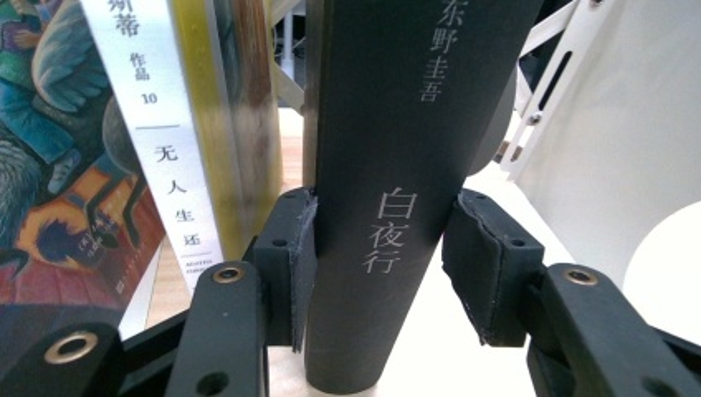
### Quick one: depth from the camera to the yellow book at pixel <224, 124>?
Estimated at 4.2in.

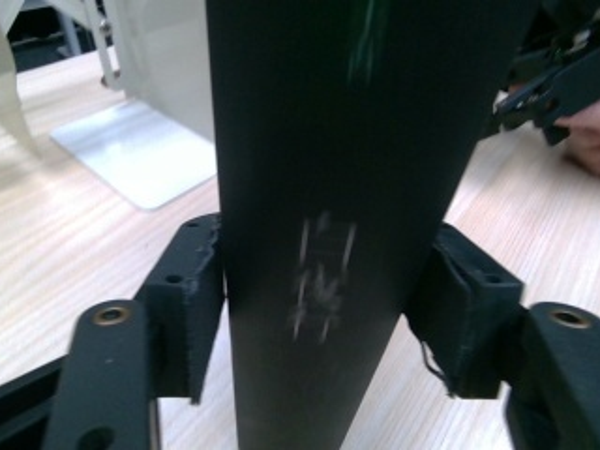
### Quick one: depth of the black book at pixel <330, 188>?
Estimated at 2.3in.

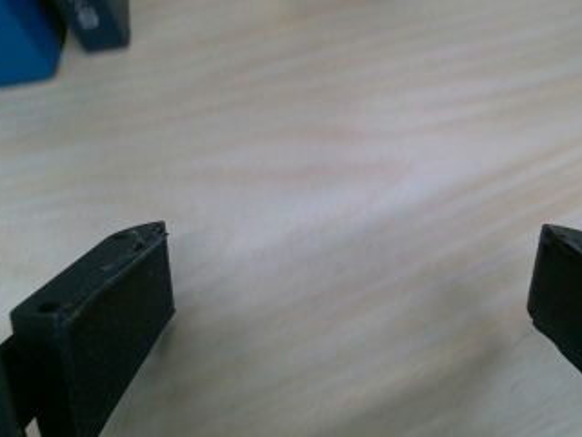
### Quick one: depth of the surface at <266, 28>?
Estimated at 6.3in.

